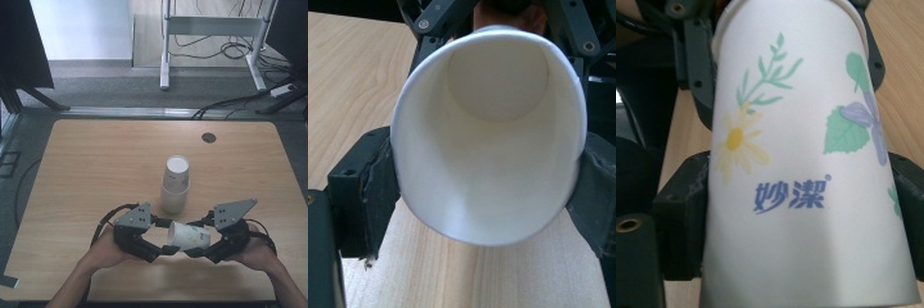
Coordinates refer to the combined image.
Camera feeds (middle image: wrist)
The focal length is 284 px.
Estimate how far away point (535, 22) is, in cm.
17.7
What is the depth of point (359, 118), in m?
0.291
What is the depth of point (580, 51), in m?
0.126
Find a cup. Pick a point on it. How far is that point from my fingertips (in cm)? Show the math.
Where the fingertips would meet: pixel (486, 156), depth ≈ 11.2 cm
Cup: pixel (491, 132), depth ≈ 14.3 cm
Ahead = object depth − fingertip depth = 14.3 − 11.2 = 3.1 cm
Right of the fingertips ≈ 0.6 cm
Down from the fingertips ≈ -1.2 cm
Straight-line distance = √(ahead² + right² + down²) = √(3.1² + 0.6² + (-1.2)²) = 3.4 cm
